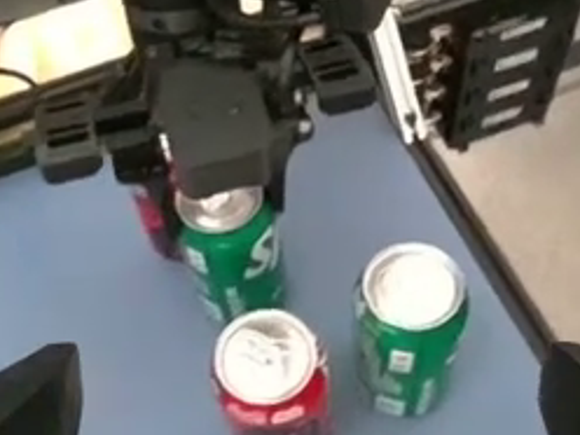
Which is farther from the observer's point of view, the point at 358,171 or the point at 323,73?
the point at 358,171

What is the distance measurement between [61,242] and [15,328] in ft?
0.263

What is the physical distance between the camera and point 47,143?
1.305 ft

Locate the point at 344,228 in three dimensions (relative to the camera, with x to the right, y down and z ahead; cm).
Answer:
(4.1, 0.9, 58.7)

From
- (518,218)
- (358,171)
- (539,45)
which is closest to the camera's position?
(358,171)

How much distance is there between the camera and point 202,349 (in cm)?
53.8

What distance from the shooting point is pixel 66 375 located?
0.096 metres

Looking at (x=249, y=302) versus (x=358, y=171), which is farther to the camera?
(x=358, y=171)

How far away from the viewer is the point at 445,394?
0.509 metres

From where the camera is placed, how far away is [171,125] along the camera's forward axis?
35.4 cm

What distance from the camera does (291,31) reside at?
0.382 m

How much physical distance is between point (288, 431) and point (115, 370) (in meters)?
0.173

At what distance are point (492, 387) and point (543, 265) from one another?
1.013 m

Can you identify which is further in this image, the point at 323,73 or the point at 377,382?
the point at 377,382

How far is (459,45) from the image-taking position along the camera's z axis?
708 millimetres

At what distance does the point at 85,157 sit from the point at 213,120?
0.082 meters

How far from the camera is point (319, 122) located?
647mm

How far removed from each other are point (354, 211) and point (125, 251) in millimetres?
182

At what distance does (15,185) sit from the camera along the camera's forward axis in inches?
24.89

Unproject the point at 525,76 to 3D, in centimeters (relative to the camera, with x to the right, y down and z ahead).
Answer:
(23.2, -14.0, 77.6)

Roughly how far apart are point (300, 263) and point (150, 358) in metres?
0.132

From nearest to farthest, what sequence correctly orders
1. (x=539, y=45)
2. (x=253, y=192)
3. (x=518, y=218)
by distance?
(x=253, y=192)
(x=539, y=45)
(x=518, y=218)

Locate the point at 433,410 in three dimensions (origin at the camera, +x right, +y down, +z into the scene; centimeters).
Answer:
(9.4, 12.8, 50.4)
